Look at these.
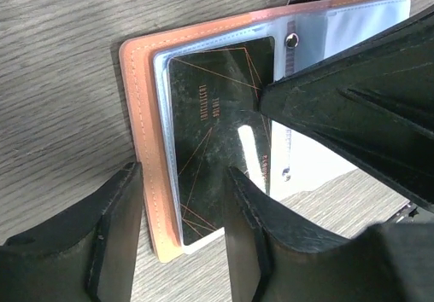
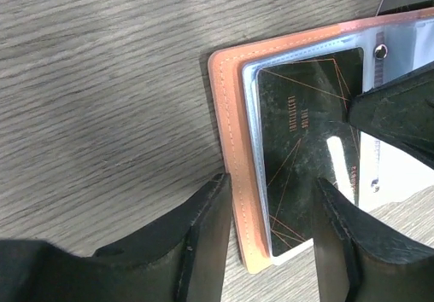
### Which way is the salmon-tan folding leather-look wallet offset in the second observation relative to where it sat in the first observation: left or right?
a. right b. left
a. right

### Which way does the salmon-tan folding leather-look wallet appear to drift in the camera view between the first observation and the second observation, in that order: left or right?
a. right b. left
a. right

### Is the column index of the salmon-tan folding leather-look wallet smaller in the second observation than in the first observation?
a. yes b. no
b. no

